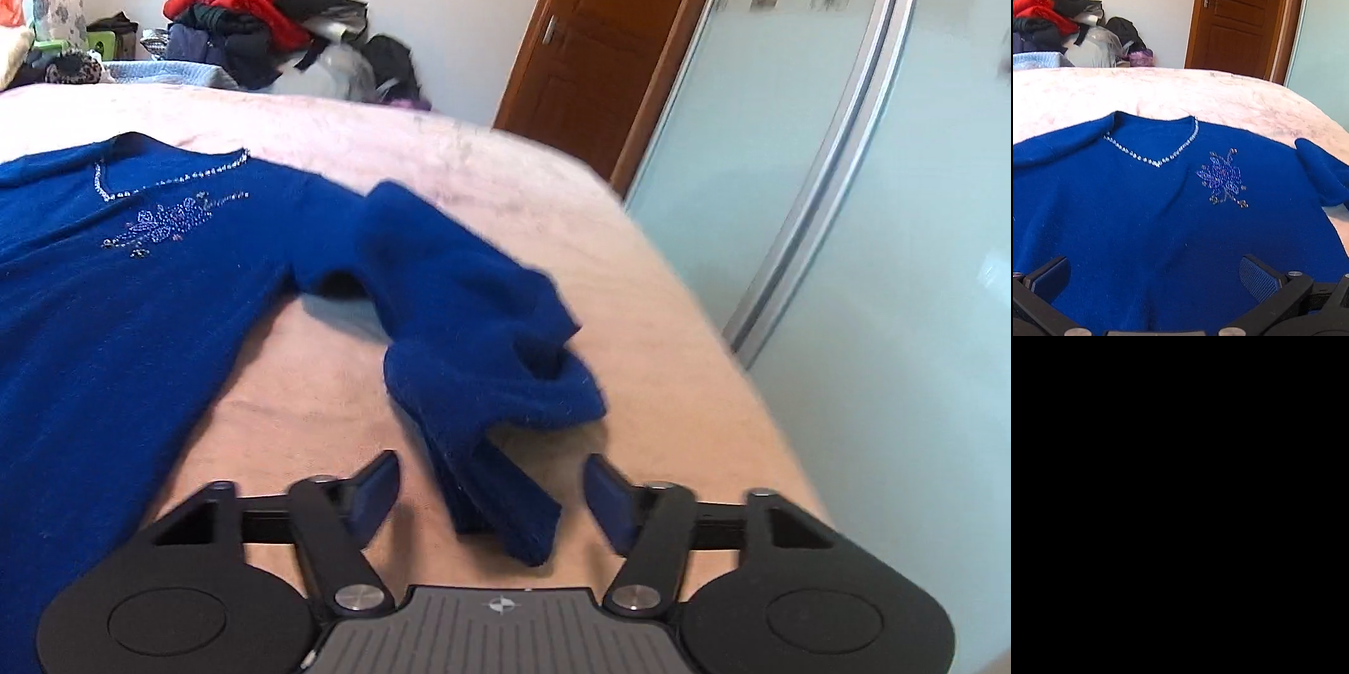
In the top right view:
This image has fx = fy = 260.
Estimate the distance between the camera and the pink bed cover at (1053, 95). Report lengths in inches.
About 18.1 inches
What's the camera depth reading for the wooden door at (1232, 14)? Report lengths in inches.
About 76.1 inches
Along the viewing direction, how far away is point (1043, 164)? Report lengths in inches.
About 10.5 inches
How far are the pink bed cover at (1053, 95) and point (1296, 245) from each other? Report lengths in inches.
About 19.0 inches
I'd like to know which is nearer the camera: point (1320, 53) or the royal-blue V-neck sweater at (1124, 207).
The royal-blue V-neck sweater at (1124, 207)
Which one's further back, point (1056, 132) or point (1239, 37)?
Point (1239, 37)
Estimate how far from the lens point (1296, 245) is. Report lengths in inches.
About 8.8 inches
